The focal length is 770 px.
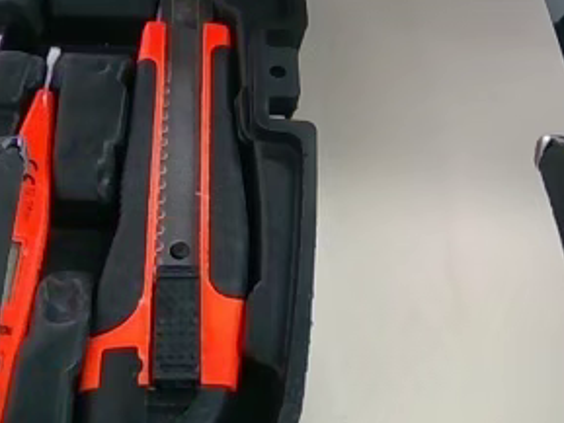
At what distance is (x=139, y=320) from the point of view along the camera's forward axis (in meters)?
0.188

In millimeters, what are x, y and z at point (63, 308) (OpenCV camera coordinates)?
(-53, 24, 187)

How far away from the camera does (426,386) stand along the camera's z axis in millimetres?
205

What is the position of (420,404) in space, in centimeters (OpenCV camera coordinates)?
(3.4, 4.8, 20.2)

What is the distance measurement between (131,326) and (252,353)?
3.0 centimetres

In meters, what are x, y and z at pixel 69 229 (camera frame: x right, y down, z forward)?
(-0.059, 0.005, 0.209)

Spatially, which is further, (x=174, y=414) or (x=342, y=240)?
(x=342, y=240)

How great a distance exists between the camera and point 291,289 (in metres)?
0.194

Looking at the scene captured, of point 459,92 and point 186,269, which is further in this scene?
point 459,92

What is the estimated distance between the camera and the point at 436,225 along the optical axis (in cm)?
23.1

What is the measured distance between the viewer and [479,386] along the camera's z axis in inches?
8.16

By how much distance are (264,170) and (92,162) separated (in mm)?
47

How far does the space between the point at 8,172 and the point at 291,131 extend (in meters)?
0.125

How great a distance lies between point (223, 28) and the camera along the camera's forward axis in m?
0.243

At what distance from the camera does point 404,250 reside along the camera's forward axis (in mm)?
225

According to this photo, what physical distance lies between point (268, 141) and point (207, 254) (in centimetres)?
3.8

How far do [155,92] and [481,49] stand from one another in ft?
0.387

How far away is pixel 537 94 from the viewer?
0.865 feet

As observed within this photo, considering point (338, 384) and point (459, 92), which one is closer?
point (338, 384)

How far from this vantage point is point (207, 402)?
0.178 metres

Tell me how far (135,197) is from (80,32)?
0.072 meters
